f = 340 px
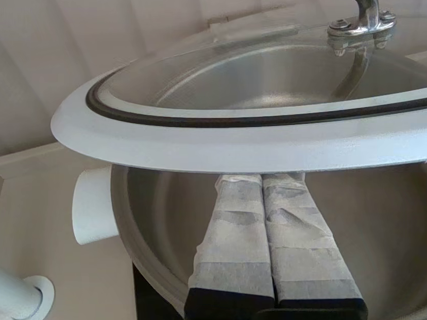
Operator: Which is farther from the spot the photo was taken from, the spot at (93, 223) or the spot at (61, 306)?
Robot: I'd go with the spot at (61, 306).
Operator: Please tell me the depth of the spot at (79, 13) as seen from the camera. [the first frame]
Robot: About 37.2 cm from the camera.
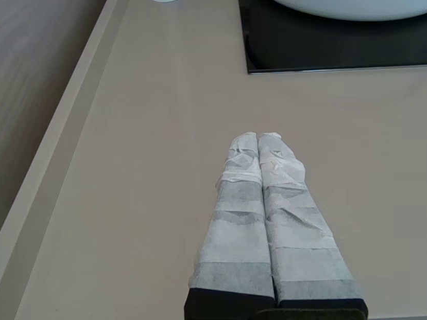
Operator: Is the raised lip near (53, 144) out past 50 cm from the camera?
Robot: no
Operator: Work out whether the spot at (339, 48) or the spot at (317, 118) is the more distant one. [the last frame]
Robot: That's the spot at (339, 48).
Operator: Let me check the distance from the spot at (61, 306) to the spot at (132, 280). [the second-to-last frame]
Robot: Best guess: 7.5 cm.
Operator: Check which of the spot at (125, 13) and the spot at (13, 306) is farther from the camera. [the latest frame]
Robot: The spot at (125, 13).
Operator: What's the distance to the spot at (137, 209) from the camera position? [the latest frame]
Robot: 29.4 cm.
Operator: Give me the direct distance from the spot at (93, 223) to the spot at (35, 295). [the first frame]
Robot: About 13.0 cm.
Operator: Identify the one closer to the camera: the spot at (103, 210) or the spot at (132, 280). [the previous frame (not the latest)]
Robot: The spot at (103, 210), by the look of it.
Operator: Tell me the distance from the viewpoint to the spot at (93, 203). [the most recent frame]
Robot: About 30.1 cm.
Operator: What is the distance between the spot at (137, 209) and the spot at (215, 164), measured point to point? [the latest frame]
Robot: About 8.1 cm apart.
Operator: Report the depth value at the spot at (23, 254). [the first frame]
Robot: That's 39.9 cm.
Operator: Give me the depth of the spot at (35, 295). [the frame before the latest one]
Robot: Approximately 35.2 cm.
